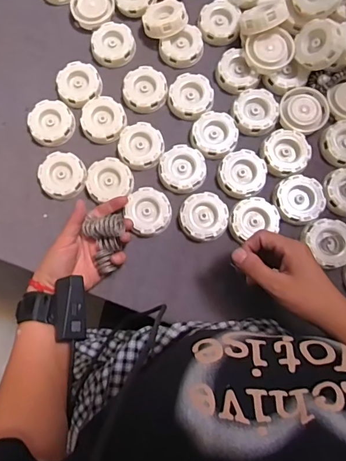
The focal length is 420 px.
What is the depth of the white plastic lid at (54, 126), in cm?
59.0
